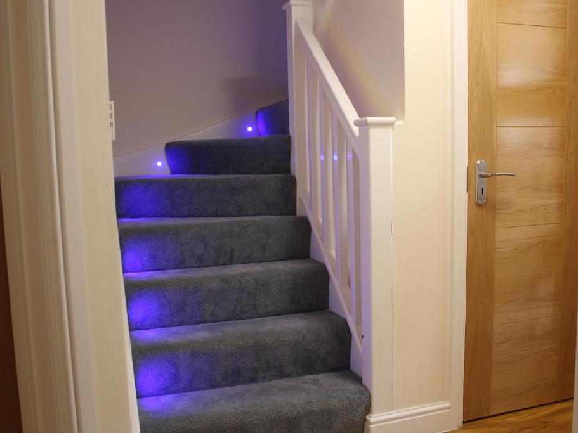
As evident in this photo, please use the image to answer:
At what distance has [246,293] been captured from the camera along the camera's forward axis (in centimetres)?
228

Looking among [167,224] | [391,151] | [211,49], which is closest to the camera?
[391,151]

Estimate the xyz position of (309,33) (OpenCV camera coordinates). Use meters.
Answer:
(0.10, -0.86, 2.55)

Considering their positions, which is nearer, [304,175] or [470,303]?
[470,303]

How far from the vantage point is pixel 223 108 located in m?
3.66

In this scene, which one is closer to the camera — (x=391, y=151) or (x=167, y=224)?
(x=391, y=151)

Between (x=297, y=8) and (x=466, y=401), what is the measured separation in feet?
6.40

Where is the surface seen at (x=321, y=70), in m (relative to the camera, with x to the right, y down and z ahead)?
(0.14, -0.62, 2.32)

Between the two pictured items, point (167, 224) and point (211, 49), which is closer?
point (167, 224)

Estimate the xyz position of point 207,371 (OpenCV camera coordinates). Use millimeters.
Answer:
(-304, 582, 2040)

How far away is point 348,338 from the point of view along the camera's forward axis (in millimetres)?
2231

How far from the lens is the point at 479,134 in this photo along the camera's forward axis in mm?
2154

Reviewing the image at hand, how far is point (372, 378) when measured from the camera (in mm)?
2038

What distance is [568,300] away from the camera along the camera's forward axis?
93.7 inches

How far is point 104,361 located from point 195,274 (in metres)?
1.30

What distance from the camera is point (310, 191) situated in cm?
265

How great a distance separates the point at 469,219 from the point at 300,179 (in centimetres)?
90

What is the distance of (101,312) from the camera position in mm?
929

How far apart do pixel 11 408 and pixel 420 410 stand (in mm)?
1645

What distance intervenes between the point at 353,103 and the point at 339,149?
0.26 metres

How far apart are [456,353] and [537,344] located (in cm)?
43

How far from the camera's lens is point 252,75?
12.2 ft

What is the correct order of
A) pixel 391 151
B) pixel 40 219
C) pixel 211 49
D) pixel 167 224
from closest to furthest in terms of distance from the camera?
pixel 40 219 → pixel 391 151 → pixel 167 224 → pixel 211 49
